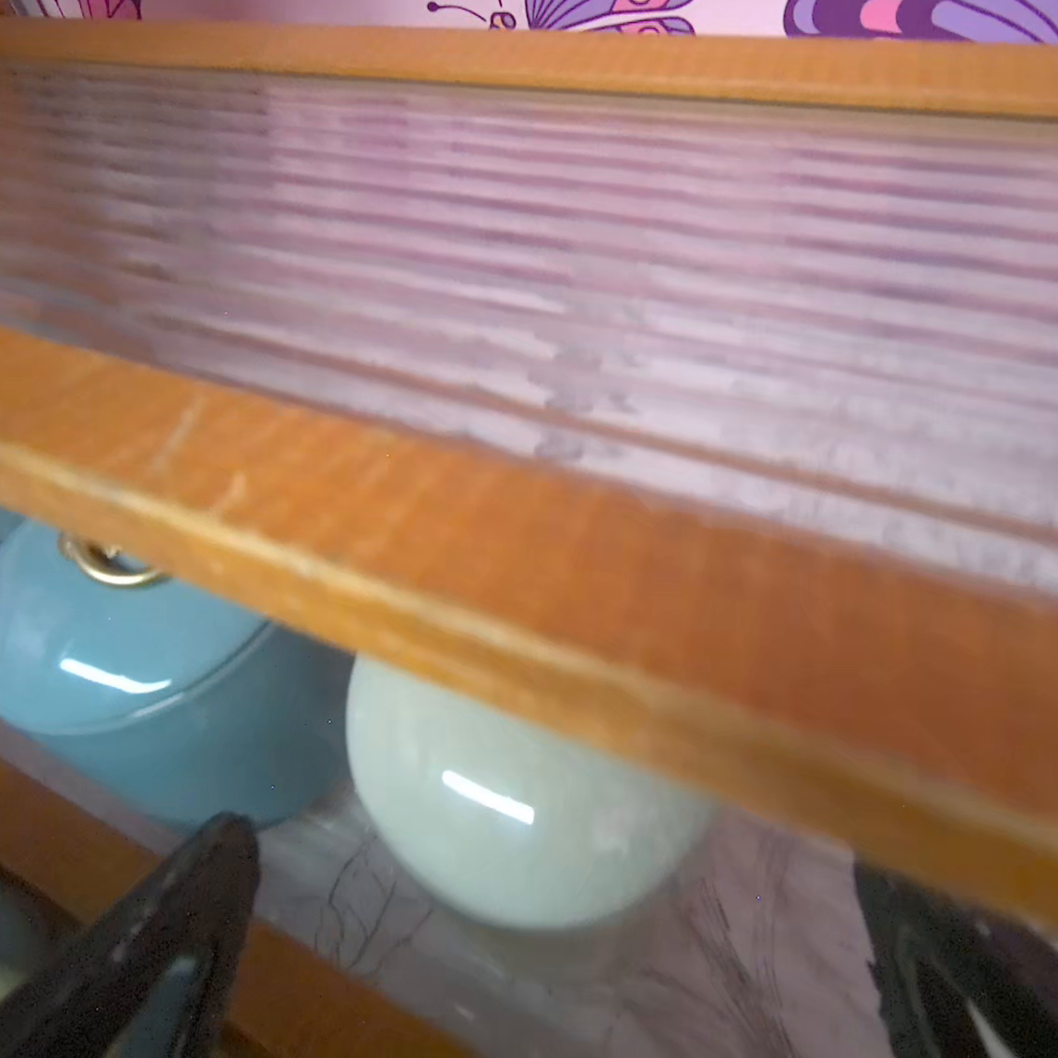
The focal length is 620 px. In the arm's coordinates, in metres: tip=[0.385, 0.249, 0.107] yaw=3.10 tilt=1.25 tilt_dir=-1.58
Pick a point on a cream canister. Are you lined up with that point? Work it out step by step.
Cream canister: at (520, 804)
Spot straight below the gripper: (552, 849)
Gap right in the image ≈ -0.005 m
Gap up in the image ≈ 0.006 m
Image right, in the arm's axes = (cos(yaw), sin(yaw)) = (cos(3.10), sin(3.10)) = (-0.999, 0.042)
Image up, in the arm's axes = (-sin(yaw), cos(yaw)) = (-0.042, -0.999)
Move = gap right × image right + gap up × image up = -0.005 × (-0.999, 0.042) + 0.006 × (-0.042, -0.999) = (0.005, -0.006) m
Goal = tip + move = (0.385, 0.249) + (0.005, -0.006) = (0.390, 0.243) m
Distance to move = √(0.005² + (-0.006)²) = 0.008 m
Lined up (within 0.02 m)? 0.008 < 0.02, so yes
